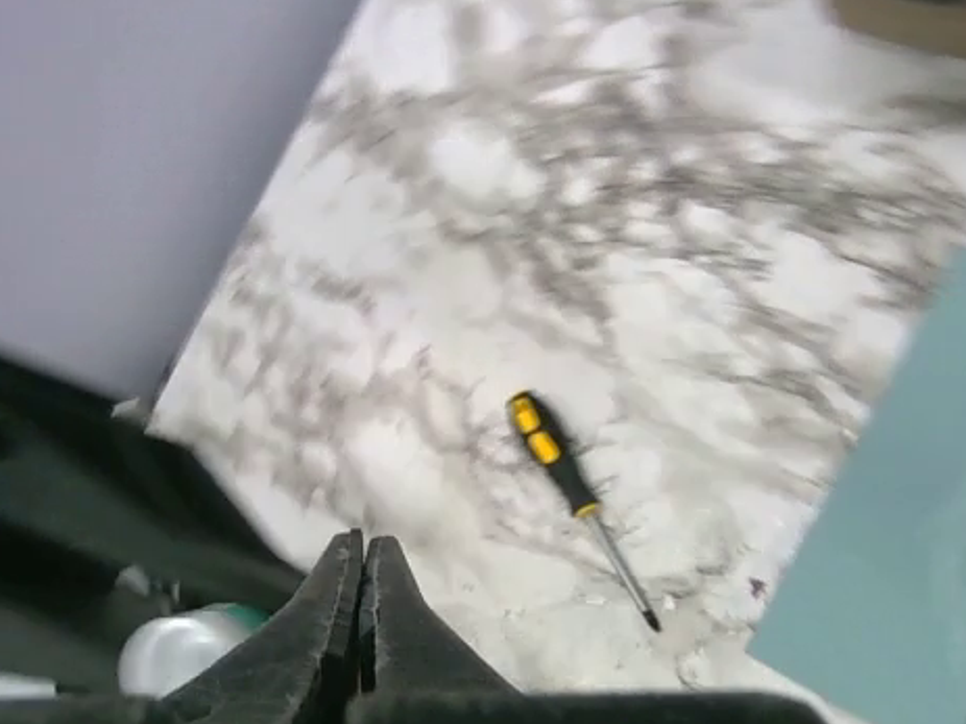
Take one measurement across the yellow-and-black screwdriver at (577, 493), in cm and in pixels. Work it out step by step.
True span ≈ 15.6 cm
Edges: (517, 393), (660, 631)
Span in the image = √((660 - 517)² + (631 - 393)²) = 278 px
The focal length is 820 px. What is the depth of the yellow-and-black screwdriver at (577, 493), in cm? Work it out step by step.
Depth = focal length · true span / span in the image = 820 · 15.6 / 278 = 46.0 cm
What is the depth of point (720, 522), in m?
0.428
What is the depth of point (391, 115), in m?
0.638
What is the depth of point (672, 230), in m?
0.477
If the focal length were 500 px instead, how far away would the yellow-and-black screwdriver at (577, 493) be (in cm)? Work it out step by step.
Depth = focal length · true span / span in the image = 500 · 15.6 / 278 = 28.1 cm
